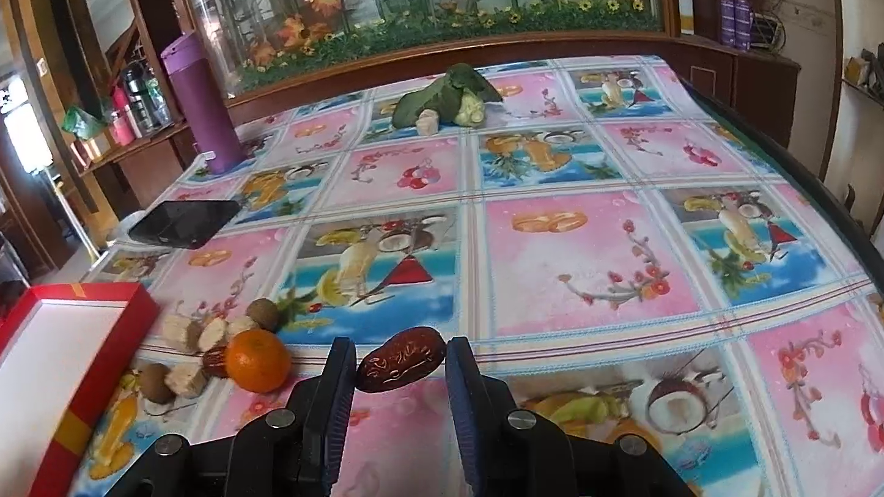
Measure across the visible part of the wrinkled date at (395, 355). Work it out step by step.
Real span ≈ 1.7 cm
Edge pixels: (388, 340), (409, 383)
Apparent span = sqrt((409 - 388)^2 + (383 - 340)^2) = 48 px
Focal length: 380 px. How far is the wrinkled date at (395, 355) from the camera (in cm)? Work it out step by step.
Depth = focal length * real span / apparent span = 380 * 1.7 / 48 = 13.5 cm
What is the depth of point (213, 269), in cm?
30.2
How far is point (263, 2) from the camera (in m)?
1.142
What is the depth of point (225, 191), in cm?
44.8
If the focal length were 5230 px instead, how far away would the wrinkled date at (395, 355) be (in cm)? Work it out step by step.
Depth = focal length * real span / apparent span = 5230 * 1.7 / 48 = 185.2 cm
